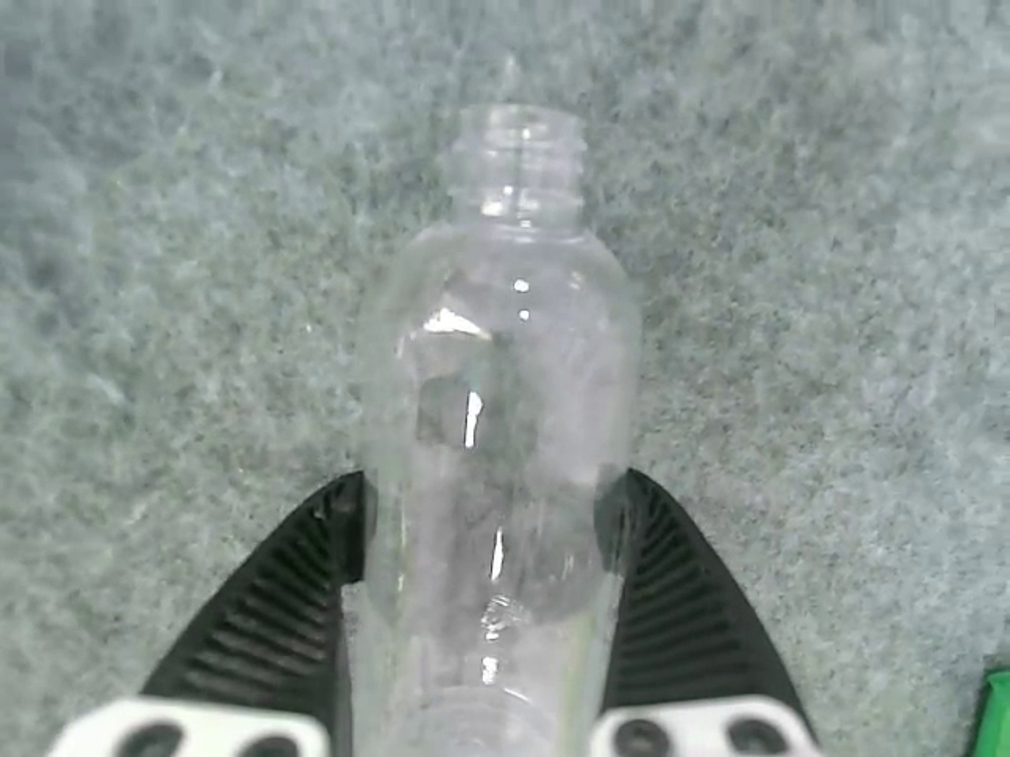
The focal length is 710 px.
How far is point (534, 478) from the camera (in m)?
0.129
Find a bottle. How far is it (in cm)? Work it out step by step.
Location: (499, 339)
Edges: (363, 429), (630, 433)
Size in the image = √((630 - 363)² + (433 - 429)²) = 267 px
True size ≈ 4.9 cm
Distance from the camera = focal length × true size / size in the image = 710 × 4.9 / 267 = 13.0 cm
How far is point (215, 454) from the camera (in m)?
0.125
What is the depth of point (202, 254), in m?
0.117
